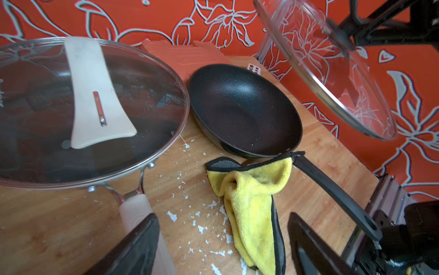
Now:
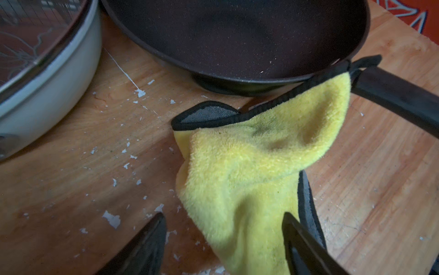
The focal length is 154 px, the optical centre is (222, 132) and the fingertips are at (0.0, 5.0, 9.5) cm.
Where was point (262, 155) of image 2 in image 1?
[260, 184]
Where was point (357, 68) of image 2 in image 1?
[296, 154]
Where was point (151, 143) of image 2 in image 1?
[193, 176]
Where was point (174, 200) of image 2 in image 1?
[206, 210]
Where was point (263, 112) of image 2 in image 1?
[255, 168]
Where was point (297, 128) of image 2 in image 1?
[271, 177]
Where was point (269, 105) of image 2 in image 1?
[258, 165]
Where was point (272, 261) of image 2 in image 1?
[259, 240]
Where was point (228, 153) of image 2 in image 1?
[250, 180]
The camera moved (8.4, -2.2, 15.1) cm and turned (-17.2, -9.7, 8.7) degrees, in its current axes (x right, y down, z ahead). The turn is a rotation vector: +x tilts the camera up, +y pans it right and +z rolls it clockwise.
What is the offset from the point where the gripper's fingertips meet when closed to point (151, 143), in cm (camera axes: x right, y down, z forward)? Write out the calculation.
In image 1: (193, 176)
Lens distortion: small
With the camera's turn undone = (193, 176) rotated by (17.2, 9.7, -8.7) degrees = (223, 130)
Disparity in x = 223 - 151 = 72 px
Pixels from centre = 223 - 222 = 1 px
Depth = (focal length * move right - pixels from centre * move ahead) / disparity = (154 * 8.4 - 1 * 15.1) / 72 = (1293.6 - 15.1) / 72 = 1278.5 / 72 = 17.8 cm
Right of the camera = (x - centre x) * depth / focal length = (151 - 222) * 17.8 / 154 = -8.2 cm
Down from the camera = (y - centre y) * depth / focal length = (143 - 132) * 17.8 / 154 = 1.3 cm
Offset = (right, down, depth) - fingertips = (-8.2, 1.3, 17.8) - (0.0, 5.0, 9.5) = (-8.2, -3.7, 8.3) cm
Would the fingertips close on that exact spot? no
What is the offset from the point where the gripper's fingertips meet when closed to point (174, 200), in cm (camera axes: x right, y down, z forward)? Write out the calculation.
In image 1: (206, 210)
Lens distortion: small
With the camera's turn undone = (206, 210) rotated by (17.2, 9.7, -8.7) degrees = (240, 158)
Disparity in x = 240 - 174 = 66 px
Pixels from centre = 240 - 222 = 18 px
Depth = (focal length * move right - pixels from centre * move ahead) / disparity = (154 * 8.4 - 18 * 15.1) / 66 = (1293.6 - 271.8) / 66 = 1021.8 / 66 = 15.5 cm
Right of the camera ~ -4.8 cm
Down from the camera ~ 6.3 cm
Offset = (right, down, depth) - fingertips = (-4.8, 6.3, 15.5) - (0.0, 5.0, 9.5) = (-4.8, 1.3, 6.0) cm
Would the fingertips close on that exact spot? no
